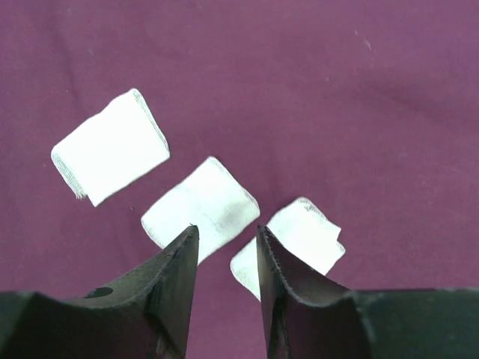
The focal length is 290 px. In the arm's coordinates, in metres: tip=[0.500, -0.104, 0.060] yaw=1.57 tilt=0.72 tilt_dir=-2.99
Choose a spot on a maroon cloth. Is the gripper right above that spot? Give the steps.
Maroon cloth: pixel (337, 90)
Going straight down, the gripper lands at: (238, 212)
Error right in the image ≈ 0.058 m
Error up in the image ≈ 0.074 m
Image right, in the arm's axes = (cos(yaw), sin(yaw)) = (cos(1.57), sin(1.57)) = (0.001, 1.000)
Image up, in the arm's axes = (-sin(yaw), cos(yaw)) = (-1.000, 0.001)
Move = error right × image right + error up × image up = 0.058 × (0.001, 1.000) + 0.074 × (-1.000, 0.001) = (-0.074, 0.058) m
Target = tip + move = (0.500, -0.104) + (-0.074, 0.058) = (0.426, -0.046) m
Length of the move = √((-0.074)² + 0.058²) = 0.094 m
Lined up (within 0.02 m)? 0.094 ≥ 0.02, so no
